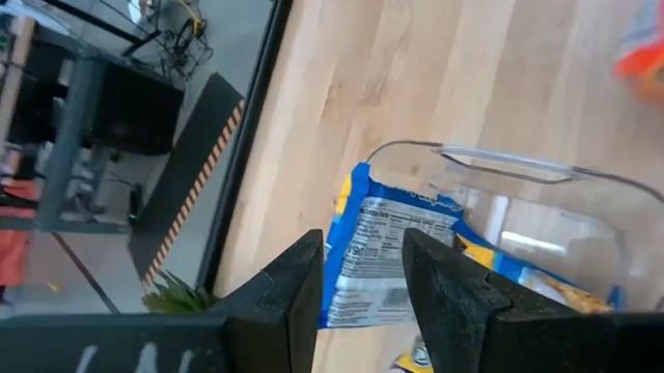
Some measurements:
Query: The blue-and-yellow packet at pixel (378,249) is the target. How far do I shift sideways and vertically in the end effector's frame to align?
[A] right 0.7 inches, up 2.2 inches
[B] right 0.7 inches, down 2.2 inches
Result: [B] right 0.7 inches, down 2.2 inches
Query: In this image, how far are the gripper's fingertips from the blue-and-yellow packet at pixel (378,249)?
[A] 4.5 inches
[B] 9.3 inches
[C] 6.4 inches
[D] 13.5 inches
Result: [A] 4.5 inches
